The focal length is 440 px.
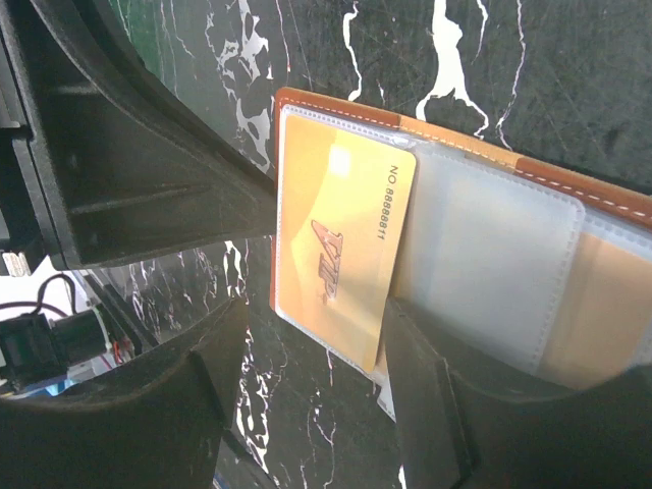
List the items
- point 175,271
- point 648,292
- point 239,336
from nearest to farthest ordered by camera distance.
point 648,292 < point 239,336 < point 175,271

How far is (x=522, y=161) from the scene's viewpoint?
10.9cm

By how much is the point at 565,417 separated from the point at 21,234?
6.33 inches

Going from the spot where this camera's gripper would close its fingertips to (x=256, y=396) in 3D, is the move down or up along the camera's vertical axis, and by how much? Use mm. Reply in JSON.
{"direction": "down", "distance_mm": 79}

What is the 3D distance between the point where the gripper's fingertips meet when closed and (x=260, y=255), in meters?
0.084

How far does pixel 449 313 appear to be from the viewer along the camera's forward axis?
0.126 m

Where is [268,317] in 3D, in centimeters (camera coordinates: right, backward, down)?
(-3.2, -24.1, 4.0)

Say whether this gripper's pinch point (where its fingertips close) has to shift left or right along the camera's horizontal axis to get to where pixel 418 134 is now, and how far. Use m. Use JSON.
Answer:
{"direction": "right", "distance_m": 0.037}

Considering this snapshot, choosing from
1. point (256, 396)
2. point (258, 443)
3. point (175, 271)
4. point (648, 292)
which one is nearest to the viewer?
point (648, 292)

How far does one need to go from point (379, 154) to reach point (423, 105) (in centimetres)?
1.9

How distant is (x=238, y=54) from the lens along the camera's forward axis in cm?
19.4

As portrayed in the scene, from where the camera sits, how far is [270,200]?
0.176 m

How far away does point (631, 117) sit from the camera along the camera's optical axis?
94 mm

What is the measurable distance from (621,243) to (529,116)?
0.126ft

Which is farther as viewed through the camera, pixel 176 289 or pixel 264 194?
pixel 176 289

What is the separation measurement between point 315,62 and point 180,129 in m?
0.054

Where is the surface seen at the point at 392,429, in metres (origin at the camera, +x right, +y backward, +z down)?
(0.028, -0.185, 0.078)

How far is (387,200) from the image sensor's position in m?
0.134

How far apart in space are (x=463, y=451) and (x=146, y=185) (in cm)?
13.7

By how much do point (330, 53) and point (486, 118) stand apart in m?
0.063

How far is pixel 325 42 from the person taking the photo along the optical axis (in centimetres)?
15.3

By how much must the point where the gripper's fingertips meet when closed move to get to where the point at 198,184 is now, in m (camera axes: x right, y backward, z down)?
(-0.038, -0.016, -0.041)

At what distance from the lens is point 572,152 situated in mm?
104

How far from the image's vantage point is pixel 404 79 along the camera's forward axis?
0.134 m

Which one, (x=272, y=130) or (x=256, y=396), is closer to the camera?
(x=272, y=130)

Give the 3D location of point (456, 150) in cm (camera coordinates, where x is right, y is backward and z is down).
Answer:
(3.5, -12.0, -2.5)

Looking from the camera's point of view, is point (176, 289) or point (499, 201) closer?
point (499, 201)
